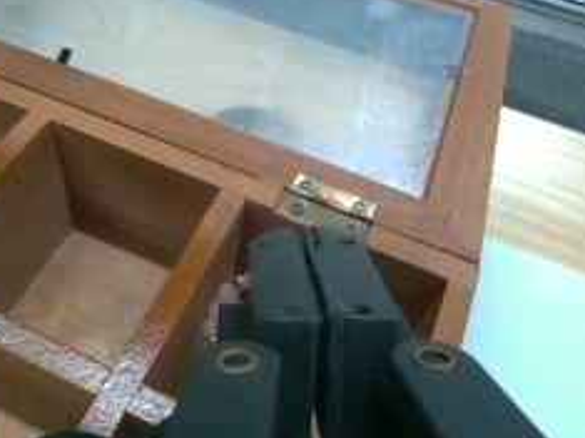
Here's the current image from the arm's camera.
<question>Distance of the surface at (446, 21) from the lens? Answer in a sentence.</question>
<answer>The distance between the lens and the surface at (446, 21) is 26.4 centimeters.</answer>
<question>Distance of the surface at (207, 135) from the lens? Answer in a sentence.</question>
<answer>The distance between the lens and the surface at (207, 135) is 16.1 centimeters.</answer>
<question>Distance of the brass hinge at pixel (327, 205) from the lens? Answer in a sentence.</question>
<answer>The distance between the lens and the brass hinge at pixel (327, 205) is 14.9 centimeters.</answer>
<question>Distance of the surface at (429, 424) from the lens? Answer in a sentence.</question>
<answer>The distance between the lens and the surface at (429, 424) is 6.0 centimeters.</answer>
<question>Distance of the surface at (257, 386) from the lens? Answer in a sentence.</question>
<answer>The distance between the lens and the surface at (257, 386) is 6.4 centimeters.</answer>
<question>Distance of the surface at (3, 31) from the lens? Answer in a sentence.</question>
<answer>The distance between the lens and the surface at (3, 31) is 22.2 centimeters.</answer>
